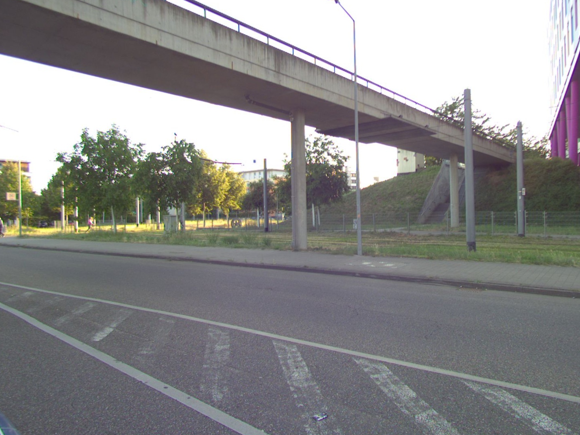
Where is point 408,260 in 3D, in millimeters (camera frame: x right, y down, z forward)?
(3767, 1308, 12593)

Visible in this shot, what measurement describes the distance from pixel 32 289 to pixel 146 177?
15.7 metres

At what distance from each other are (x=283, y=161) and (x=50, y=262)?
2516 centimetres

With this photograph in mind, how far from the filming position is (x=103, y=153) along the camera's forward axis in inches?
1091

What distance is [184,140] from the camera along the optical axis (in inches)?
955

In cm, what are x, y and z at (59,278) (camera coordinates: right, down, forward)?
(-588, 151, 1063)

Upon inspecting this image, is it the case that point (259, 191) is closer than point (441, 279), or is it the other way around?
point (441, 279)

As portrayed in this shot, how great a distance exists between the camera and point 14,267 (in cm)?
1316

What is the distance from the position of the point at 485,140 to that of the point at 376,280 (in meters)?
26.6

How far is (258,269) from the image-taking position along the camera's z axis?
12635mm

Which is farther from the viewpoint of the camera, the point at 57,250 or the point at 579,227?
the point at 579,227

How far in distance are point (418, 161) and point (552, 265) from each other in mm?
37030

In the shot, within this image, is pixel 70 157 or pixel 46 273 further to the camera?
pixel 70 157

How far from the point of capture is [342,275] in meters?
10.9

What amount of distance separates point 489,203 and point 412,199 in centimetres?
802

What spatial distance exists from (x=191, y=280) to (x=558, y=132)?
49.7m

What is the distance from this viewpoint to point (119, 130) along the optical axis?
101 feet

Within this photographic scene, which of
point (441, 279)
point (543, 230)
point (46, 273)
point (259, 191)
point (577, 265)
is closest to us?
point (441, 279)

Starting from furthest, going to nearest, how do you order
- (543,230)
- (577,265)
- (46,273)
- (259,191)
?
(259,191), (543,230), (46,273), (577,265)

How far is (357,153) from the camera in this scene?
14.2 metres

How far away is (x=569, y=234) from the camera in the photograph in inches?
865

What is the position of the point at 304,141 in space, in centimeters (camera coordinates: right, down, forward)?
(64, -319, 1739)

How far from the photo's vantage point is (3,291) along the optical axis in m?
8.61
